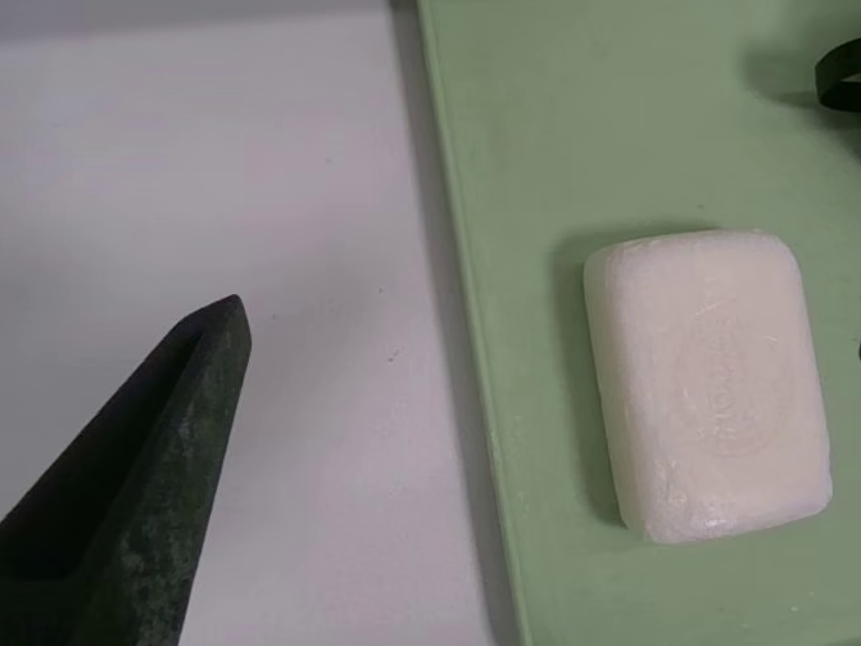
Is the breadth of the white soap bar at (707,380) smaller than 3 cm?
nope

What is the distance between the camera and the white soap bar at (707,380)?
around 23.0 cm

